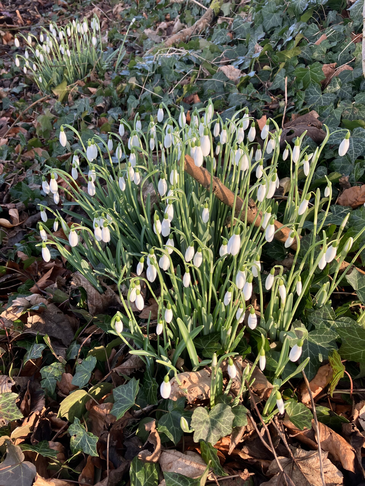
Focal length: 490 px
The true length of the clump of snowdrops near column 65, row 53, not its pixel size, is 0.284 metres.
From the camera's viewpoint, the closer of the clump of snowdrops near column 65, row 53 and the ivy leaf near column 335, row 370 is the ivy leaf.
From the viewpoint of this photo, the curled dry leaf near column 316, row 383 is 0.515 metres away.
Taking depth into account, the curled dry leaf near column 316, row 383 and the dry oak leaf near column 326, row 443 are 0.059 metres apart.
